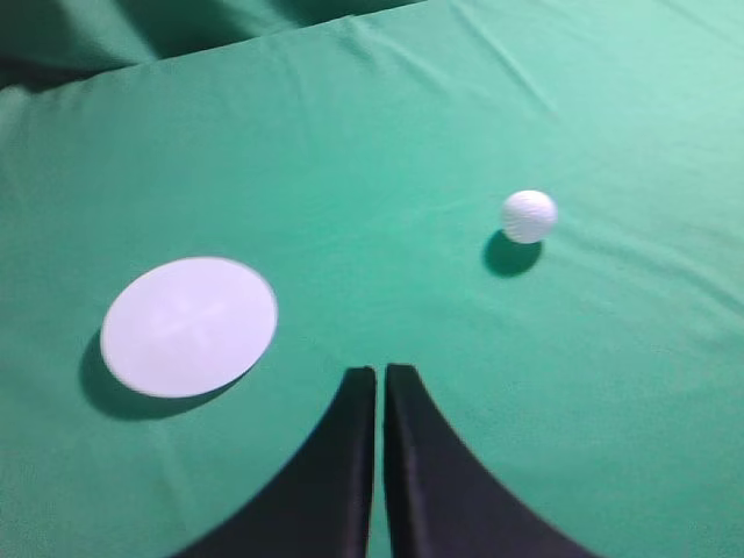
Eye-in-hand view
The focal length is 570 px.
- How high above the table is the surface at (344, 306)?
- 0.0 inches
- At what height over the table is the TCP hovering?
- 8.8 inches
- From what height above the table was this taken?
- 13.1 inches
